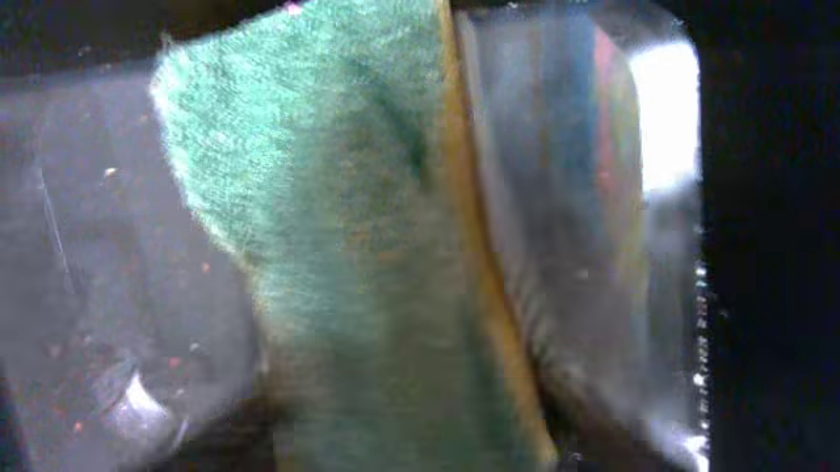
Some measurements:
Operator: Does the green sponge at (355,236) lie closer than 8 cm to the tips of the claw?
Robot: Yes.
